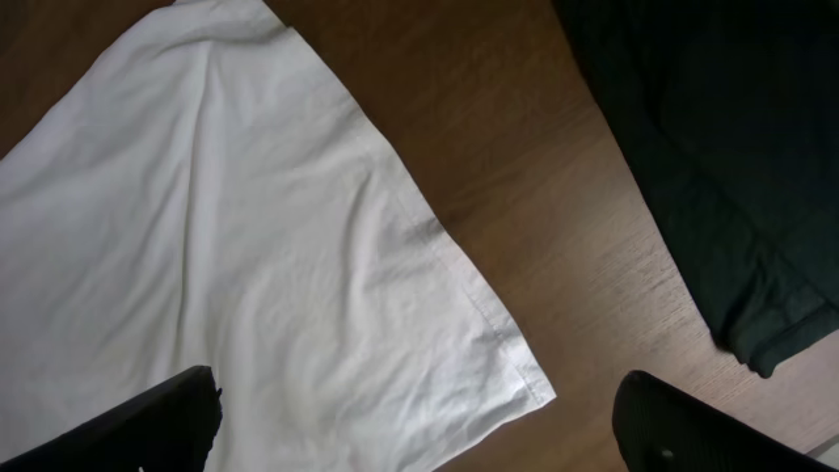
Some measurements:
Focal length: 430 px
With the gripper held still, would the dark cloth at pixel (712, 71) need to move right to line up with it? (yes/no)
No
which direction does the white cloth at pixel (226, 241) need to be dragged to reach the dark cloth at pixel (712, 71), right or left?
Right
Toward the dark cloth at pixel (712, 71) in the image: is the white cloth at pixel (226, 241) moved up or down?
Up
Would 170 mm of travel straight ahead put the fingertips short of the dark cloth at pixel (712, 71)? (yes/no)
Yes
Is it true that advancing the gripper 100 mm would make its fingertips overshoot the white cloth at pixel (226, 241)? (yes/no)
No
